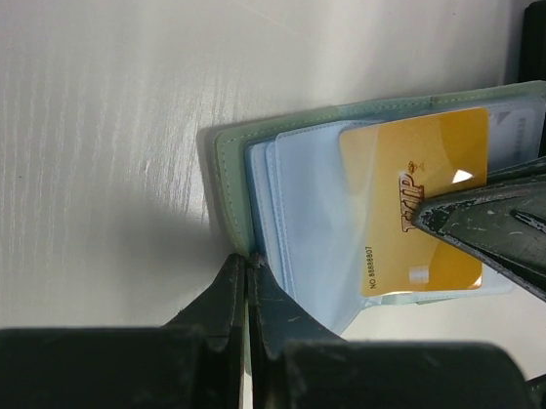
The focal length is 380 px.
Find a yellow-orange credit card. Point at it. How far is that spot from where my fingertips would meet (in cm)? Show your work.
Where the fingertips would meet: pixel (247, 263), depth ~ 14.9 cm
Yellow-orange credit card: pixel (403, 162), depth ~ 15.6 cm
Ahead = object depth - fingertip depth = 15.6 - 14.9 = 0.7 cm
Right of the fingertips ~ 6.4 cm
Down from the fingertips ~ -4.0 cm
Total distance = sqrt(ahead**2 + right**2 + down**2) = sqrt(0.7**2 + 6.4**2 + (-4.0)**2) = 7.6 cm
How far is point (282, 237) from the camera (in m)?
0.15
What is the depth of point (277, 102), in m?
0.14
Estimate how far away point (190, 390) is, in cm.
3.5
